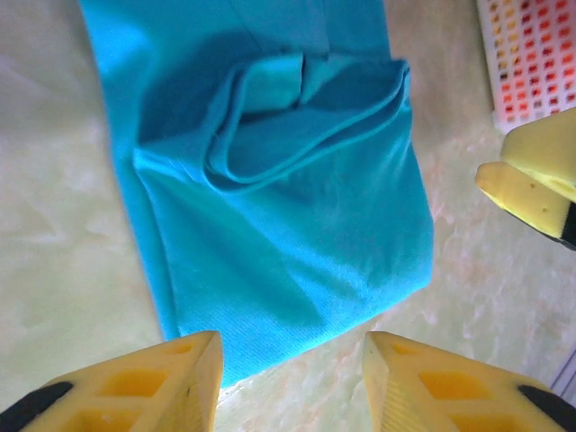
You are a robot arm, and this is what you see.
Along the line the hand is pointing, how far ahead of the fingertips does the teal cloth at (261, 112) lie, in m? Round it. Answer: 0.12 m
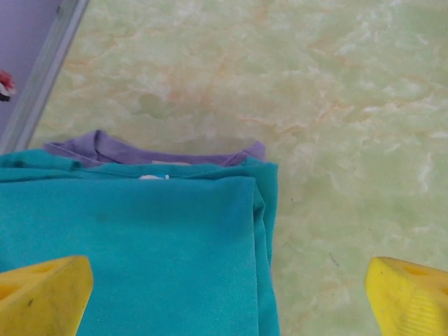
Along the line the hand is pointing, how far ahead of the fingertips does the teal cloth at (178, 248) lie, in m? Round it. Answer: 0.07 m
